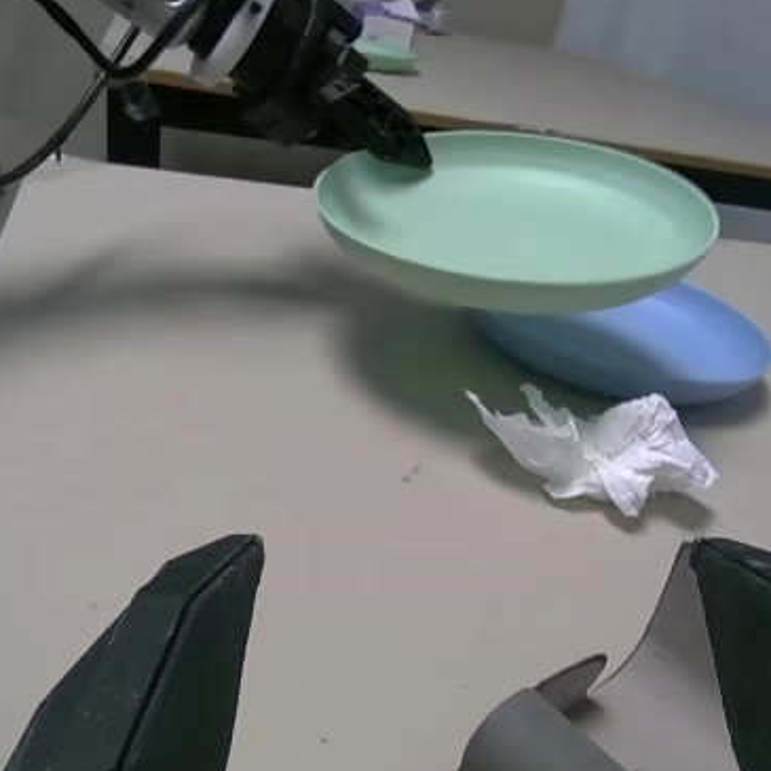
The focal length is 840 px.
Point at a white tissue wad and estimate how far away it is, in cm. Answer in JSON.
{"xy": [624, 455], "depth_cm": 34.2}
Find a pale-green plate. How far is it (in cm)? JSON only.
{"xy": [524, 222], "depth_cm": 44.2}
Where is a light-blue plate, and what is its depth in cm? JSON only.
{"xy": [681, 345], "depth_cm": 50.3}
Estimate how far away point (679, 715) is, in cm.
25.1
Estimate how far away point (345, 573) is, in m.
0.274
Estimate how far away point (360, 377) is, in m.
0.394
